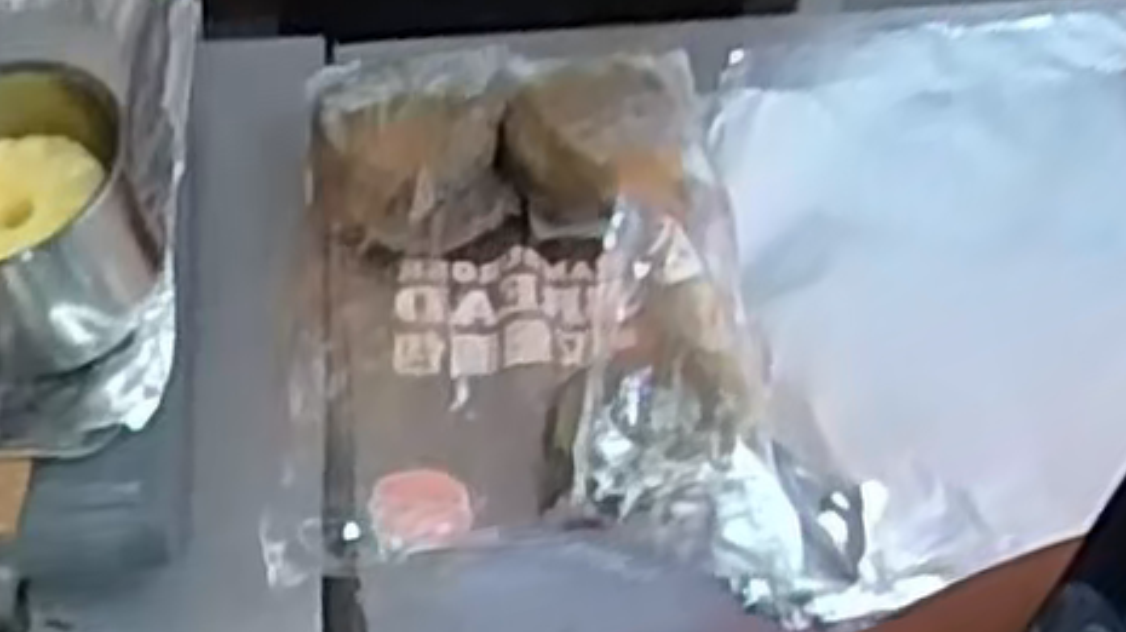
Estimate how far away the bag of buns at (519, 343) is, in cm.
83.4
